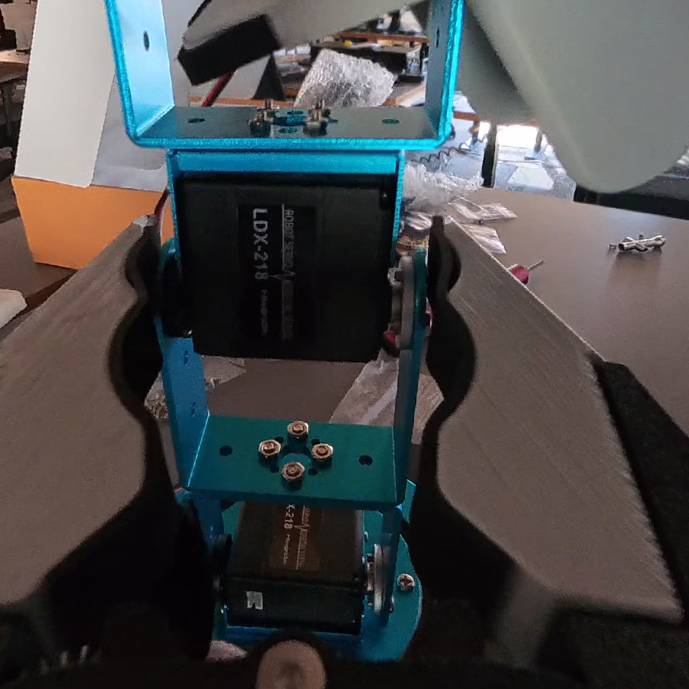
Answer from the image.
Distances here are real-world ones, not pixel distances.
The distance of the spot at pixel (x=323, y=74) from the spot at pixel (x=333, y=533) is about 594 millimeters.
From where the picture was taken, the spot at pixel (x=356, y=537) is about 195 millimeters away.
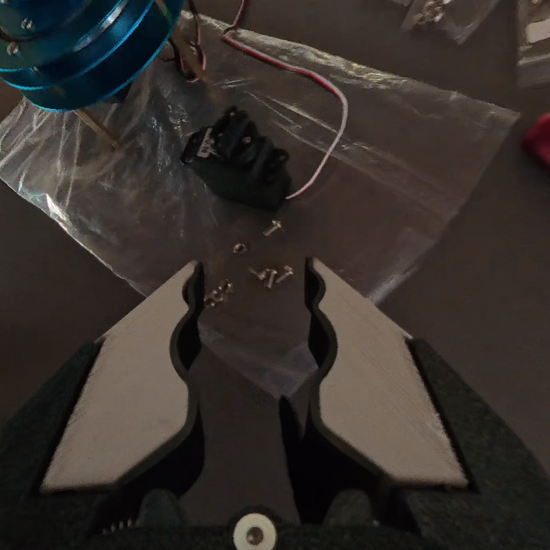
The distance of the spot at pixel (x=506, y=318) from the spot at pixel (x=509, y=109) is about 99 millimeters.
From where the picture was taken, the spot at pixel (x=101, y=376) is about 79 millimeters away.
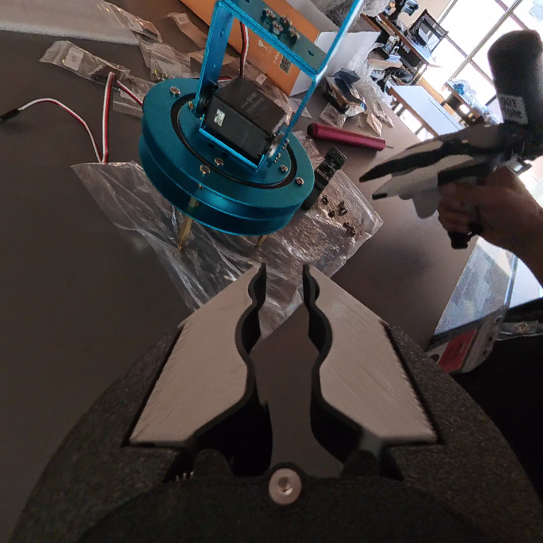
The distance of the spot at pixel (x=132, y=103) from the spot at pixel (x=353, y=165) is about 291 millimeters.
From where the picture was taken, the spot at pixel (x=109, y=7) is about 360 millimeters away.
